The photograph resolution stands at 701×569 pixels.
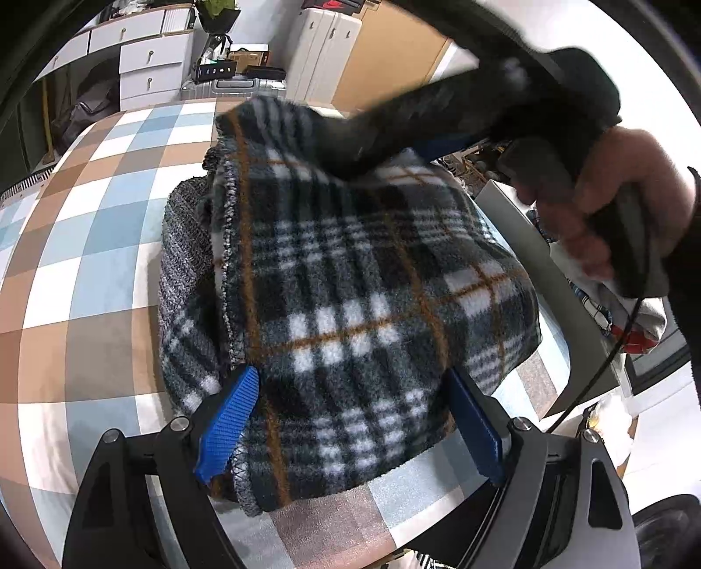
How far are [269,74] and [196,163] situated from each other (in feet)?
2.984

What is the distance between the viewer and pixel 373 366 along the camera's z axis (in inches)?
4.57

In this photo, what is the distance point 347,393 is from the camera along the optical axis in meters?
0.112

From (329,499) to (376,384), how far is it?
87 millimetres

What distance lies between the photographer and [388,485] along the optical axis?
0.145 m

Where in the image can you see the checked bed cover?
[101, 228]

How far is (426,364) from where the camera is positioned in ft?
0.391

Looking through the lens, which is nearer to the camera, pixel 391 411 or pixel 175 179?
pixel 391 411

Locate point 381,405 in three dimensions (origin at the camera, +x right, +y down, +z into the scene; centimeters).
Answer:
(1.3, 4.8, 11.3)

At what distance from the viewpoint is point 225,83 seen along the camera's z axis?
66.3 centimetres

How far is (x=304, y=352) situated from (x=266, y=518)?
0.107 metres

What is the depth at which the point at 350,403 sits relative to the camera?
0.366 ft

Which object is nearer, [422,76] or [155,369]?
[155,369]

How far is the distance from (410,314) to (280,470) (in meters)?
0.102

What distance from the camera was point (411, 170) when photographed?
16.4cm

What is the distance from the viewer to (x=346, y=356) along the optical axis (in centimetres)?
11.6

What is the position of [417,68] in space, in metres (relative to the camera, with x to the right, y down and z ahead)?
(0.448, -1.542, 1.298)
